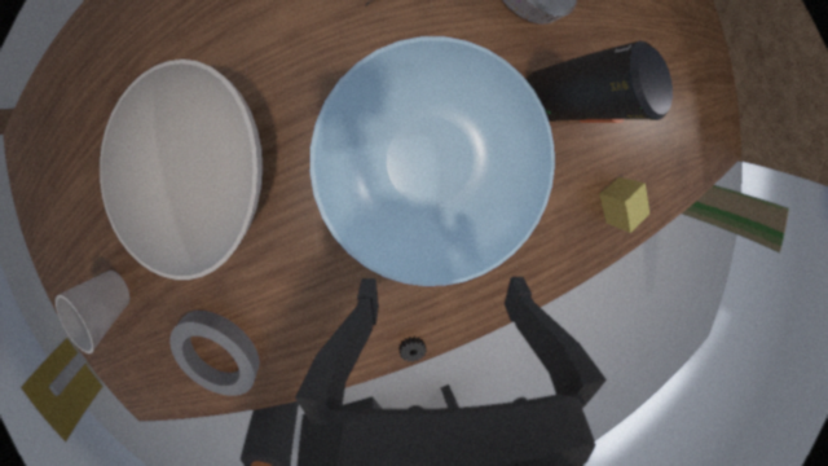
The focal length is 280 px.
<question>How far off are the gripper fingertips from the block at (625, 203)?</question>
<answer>23.6 cm</answer>
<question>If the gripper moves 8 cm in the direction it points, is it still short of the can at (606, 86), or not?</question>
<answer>no</answer>
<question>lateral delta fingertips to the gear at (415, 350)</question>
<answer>left: 1.5 cm</answer>
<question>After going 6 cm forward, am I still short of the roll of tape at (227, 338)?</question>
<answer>no</answer>
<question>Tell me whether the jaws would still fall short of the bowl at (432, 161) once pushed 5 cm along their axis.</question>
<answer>yes</answer>
